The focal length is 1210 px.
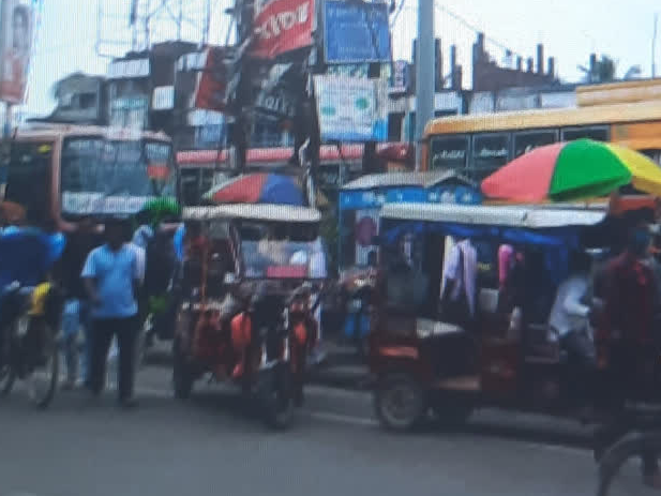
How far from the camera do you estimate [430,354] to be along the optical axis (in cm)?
996

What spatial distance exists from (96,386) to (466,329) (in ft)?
11.3

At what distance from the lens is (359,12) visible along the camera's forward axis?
16361 mm

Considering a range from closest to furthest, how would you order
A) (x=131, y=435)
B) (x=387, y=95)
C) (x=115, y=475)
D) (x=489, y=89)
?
1. (x=115, y=475)
2. (x=131, y=435)
3. (x=387, y=95)
4. (x=489, y=89)

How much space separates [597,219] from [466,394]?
1753 mm

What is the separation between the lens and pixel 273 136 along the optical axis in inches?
1010

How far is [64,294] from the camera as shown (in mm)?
11387

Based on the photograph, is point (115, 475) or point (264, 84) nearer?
point (115, 475)

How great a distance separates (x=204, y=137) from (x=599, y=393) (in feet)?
57.7

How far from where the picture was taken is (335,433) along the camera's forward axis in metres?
9.87

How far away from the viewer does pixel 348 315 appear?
49.1 feet

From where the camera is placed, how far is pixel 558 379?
30.2 feet

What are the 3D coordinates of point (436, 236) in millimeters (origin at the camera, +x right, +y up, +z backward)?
(966, 107, -11038)

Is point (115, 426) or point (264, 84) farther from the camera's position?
point (264, 84)

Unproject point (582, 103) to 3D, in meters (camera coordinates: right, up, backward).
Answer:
(3.37, 1.94, -16.17)

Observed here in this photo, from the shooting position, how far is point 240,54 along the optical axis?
17.5 meters

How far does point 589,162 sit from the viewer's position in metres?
10.8

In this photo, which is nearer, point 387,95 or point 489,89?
point 387,95

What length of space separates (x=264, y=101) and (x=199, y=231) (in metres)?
6.08

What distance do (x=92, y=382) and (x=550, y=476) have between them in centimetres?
473

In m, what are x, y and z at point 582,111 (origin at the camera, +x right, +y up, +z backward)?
(3.22, 1.74, -15.46)

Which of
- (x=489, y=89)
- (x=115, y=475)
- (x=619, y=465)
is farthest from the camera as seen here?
(x=489, y=89)

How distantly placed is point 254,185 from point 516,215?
21.3ft
